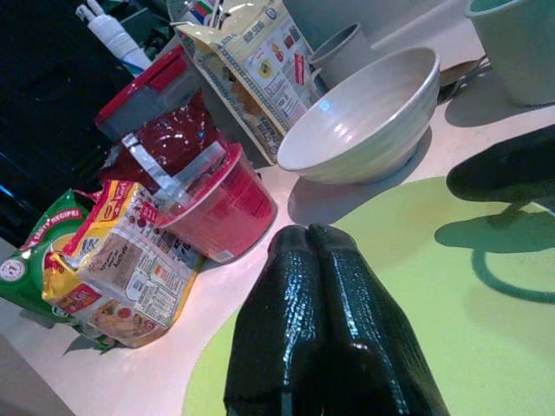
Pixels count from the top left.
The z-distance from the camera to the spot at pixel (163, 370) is 34.2 cm.
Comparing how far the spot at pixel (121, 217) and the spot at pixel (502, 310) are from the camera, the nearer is the spot at pixel (502, 310).
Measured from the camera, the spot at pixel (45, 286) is 37.0 cm away.
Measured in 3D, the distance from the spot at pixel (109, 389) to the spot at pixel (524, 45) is 49.2 cm.
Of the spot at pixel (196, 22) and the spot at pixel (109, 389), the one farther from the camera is the spot at pixel (196, 22).
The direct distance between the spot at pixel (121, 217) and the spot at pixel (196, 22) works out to 31.0 cm.
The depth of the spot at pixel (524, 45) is 23.4 cm.
